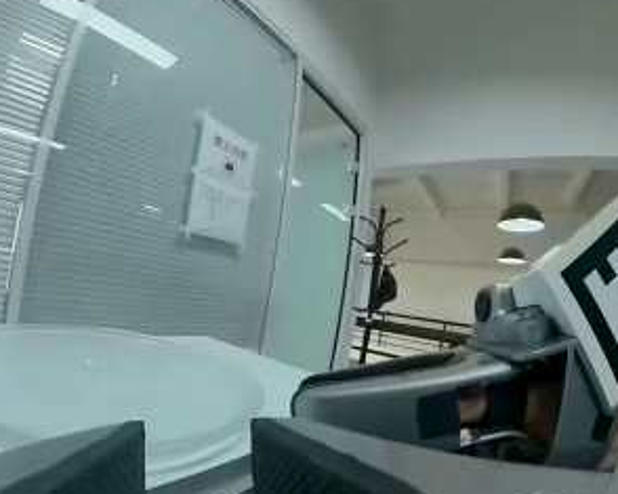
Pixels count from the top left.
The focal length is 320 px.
Operator: Can you tell how far the plate at pixel [78, 385] is from the camera?
Robot: 17 cm
Operator: Of point [356, 375] and point [352, 188], which is a longer way from the camera?
Robot: point [352, 188]
Operator: I'm wondering how far the plate at pixel [78, 385] is from point [375, 186].
Robot: 264 cm
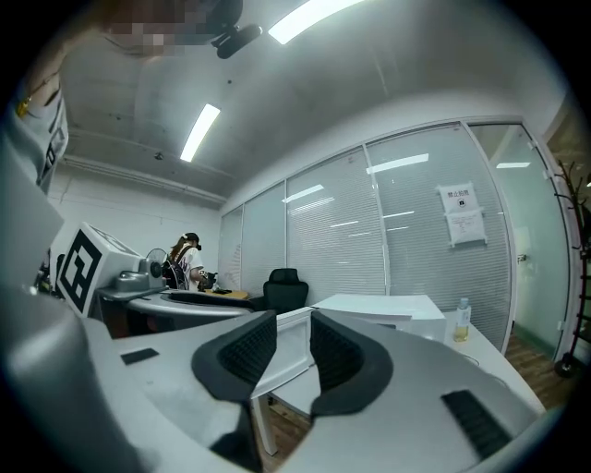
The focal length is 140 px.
Operator: Can you tell how far the microwave at pixel [387, 309] is from the camera?
Robot: 38 cm
Operator: Of the person at pixel [188, 263] and point [336, 284], which is a longer way from the camera?
Robot: point [336, 284]
Operator: I'm wondering how far the person at pixel [188, 263] is from point [277, 225].
Robot: 112 cm
